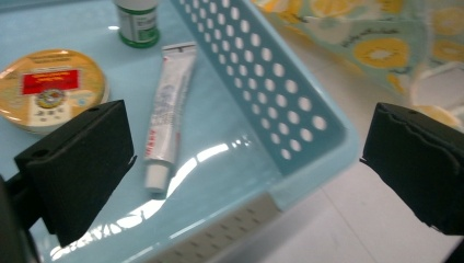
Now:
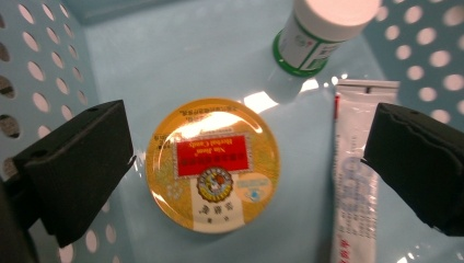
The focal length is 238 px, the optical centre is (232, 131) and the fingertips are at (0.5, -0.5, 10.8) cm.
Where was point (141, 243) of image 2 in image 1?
out of view
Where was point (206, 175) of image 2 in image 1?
[43, 93]
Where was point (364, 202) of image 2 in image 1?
[168, 106]
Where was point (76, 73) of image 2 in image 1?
out of view
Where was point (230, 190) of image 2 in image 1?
[62, 100]
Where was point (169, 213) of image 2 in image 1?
[8, 117]
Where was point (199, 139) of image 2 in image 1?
[42, 73]
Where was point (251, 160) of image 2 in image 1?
[81, 82]
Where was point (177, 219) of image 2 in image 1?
[15, 121]
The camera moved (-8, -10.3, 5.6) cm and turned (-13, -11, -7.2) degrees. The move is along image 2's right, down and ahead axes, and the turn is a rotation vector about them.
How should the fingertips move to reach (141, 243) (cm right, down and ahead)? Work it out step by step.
In image 1: out of view, so can't triangulate
Depth: about 13.2 cm
Right of the camera = (x - centre x) * depth / focal length = (141 - 232) * 13.2 / 238 = -5.0 cm
Down from the camera = (y - centre y) * depth / focal length = (243 - 131) * 13.2 / 238 = 6.2 cm
From the fingertips = (right, down, depth) - fingertips = (-5.0, 6.2, 13.2) - (0.5, -0.5, 10.8) = (-5.5, 6.7, 2.4) cm
Between the fingers? no
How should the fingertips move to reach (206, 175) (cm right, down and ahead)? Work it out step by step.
In image 1: (43, 93)
Lens distortion: small
With the camera's turn undone = (43, 93) rotated by (13, 11, 7.2) degrees = (107, 23)
Disparity in y = 23 - 175 = -152 px
Pixels from centre = 23 - 131 = -108 px
Depth = (focal length * move down - pixels from centre * move ahead) / disparity = (238 * (-10.3) - (-108) * 5.6) / (-152) = (-2451.4 - (-604.8)) / (-152) = -1846.6 / (-152) = 12.1 cm
Right of the camera = (x - centre x) * depth / focal length = (206 - 232) * 12.1 / 238 = -1.3 cm
Down from the camera = (y - centre y) * depth / focal length = (175 - 131) * 12.1 / 238 = 2.2 cm
From the fingertips = (right, down, depth) - fingertips = (-1.3, 2.2, 12.1) - (0.5, -0.5, 10.8) = (-1.8, 2.7, 1.3) cm
Between the fingers? no
